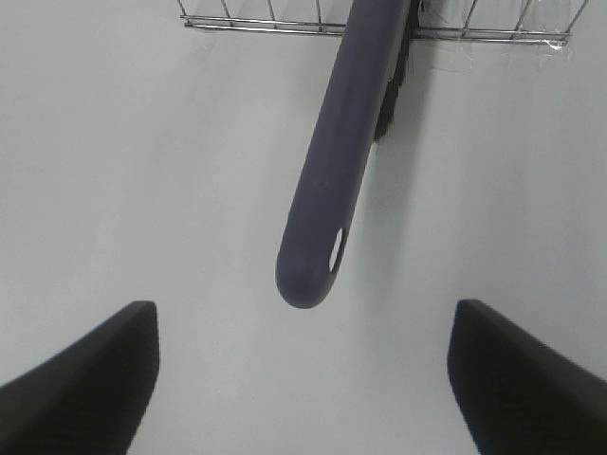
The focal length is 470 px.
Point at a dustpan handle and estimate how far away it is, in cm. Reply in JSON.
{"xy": [325, 198], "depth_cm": 20.7}
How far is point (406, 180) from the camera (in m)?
0.345
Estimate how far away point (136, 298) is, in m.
0.347
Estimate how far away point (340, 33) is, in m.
0.378
